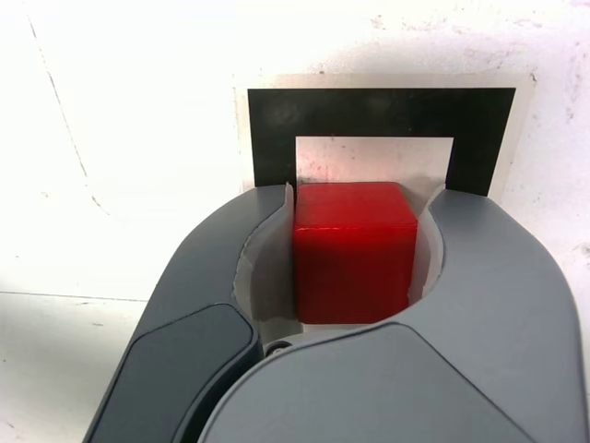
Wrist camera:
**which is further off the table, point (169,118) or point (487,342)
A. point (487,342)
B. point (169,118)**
A. point (487,342)

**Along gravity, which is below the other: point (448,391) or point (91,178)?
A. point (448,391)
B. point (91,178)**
B. point (91,178)

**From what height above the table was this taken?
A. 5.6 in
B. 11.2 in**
A. 5.6 in

